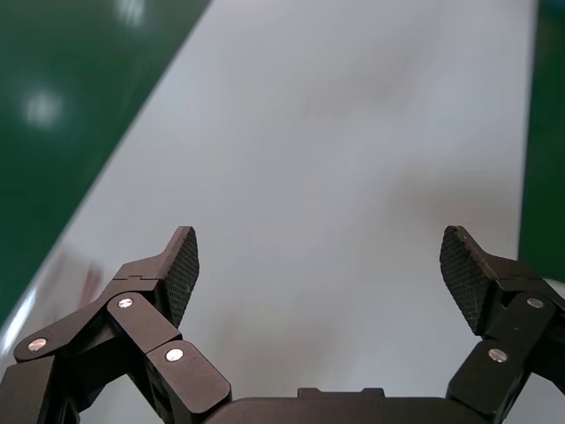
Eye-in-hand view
Find the distance between the surface at (305, 203) and the camera.

489 mm

Find the distance between the table at pixel (320, 265) and the camera.

462 mm

Find the distance between the surface at (300, 270) and the camera.

458 mm

Find the distance between the surface at (351, 207) and the camera.

495 mm

Find the distance between the surface at (322, 64) and the camera.

569 mm

